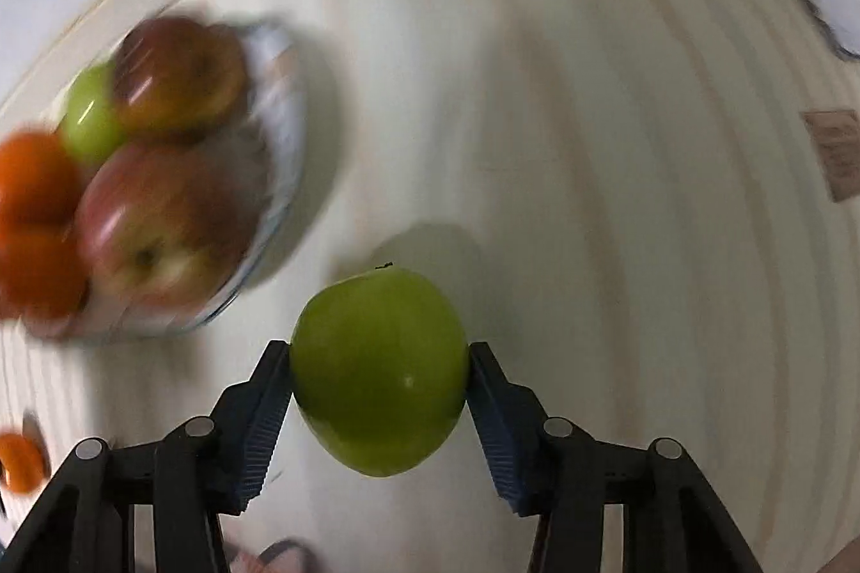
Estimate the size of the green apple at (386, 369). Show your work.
Real size ≈ 4.8 cm
Opposite edges: (301, 409), (464, 333)
Size in the image = √((464 − 301)² + (409 − 333)²) = 180 px
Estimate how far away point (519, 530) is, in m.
0.119
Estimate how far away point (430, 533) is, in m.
0.129
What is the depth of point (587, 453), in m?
0.062
